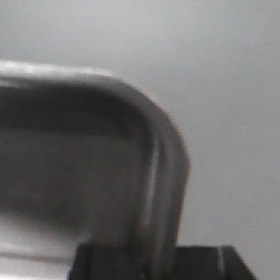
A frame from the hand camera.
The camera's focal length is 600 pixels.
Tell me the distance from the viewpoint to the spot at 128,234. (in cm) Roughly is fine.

13

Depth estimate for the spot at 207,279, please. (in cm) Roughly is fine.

10

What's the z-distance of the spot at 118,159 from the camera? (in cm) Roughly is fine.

13

